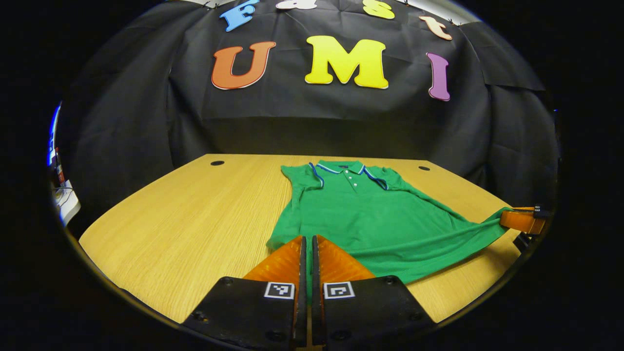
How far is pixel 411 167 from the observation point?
50.0 centimetres

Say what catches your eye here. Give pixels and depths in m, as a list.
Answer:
- wooden tabletop [195,219]: 0.202 m
- blue-and-white trimmed collar [341,168]: 0.439 m

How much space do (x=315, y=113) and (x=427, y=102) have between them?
1.700ft

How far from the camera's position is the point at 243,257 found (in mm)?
154

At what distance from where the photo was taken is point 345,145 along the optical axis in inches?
22.97

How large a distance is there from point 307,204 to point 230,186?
18.8cm

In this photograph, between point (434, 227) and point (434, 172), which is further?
point (434, 172)

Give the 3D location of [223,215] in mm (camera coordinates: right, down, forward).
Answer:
(-145, 69, 223)

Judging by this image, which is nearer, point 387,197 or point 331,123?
point 387,197

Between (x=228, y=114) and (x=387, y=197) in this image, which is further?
(x=228, y=114)

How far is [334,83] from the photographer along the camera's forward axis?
478mm

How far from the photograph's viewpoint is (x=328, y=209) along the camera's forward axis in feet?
0.837

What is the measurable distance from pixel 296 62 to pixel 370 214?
0.626 metres

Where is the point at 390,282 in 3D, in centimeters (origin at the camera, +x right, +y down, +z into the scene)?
(4.1, 6.1, 5.7)

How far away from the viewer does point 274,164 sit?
1.570 feet

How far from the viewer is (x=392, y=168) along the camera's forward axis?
1.560ft

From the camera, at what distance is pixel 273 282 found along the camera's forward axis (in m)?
0.064

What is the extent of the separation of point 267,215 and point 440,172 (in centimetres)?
62.8
